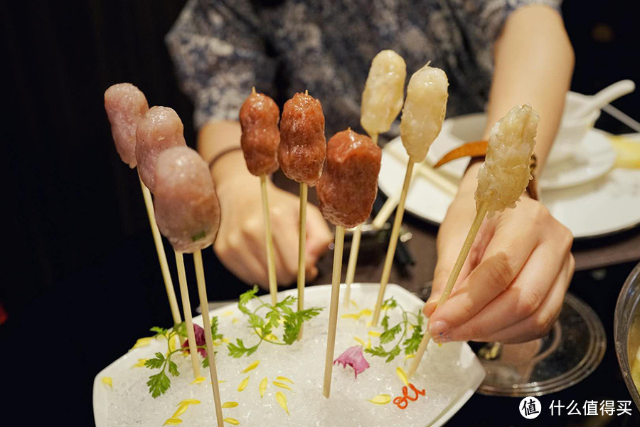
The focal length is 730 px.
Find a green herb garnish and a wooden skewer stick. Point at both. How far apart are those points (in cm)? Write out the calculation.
Green herb garnish: pixel (270, 322), depth ≈ 45.3 cm
Wooden skewer stick: pixel (333, 309), depth ≈ 39.4 cm
Gap in the image plane ≈ 4.2 cm
Depth gap = 45.3 - 39.4 = 5.9 cm
Total distance = √(gap in the image plane² + depth gap²) = √(4.2² + 5.9²) = 7.2 cm
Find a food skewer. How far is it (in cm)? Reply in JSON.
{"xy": [496, 187], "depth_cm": 37.8}
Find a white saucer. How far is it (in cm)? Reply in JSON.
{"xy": [581, 164], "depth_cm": 71.1}
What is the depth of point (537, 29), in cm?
70.0
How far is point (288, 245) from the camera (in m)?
0.590
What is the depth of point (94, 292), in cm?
61.6
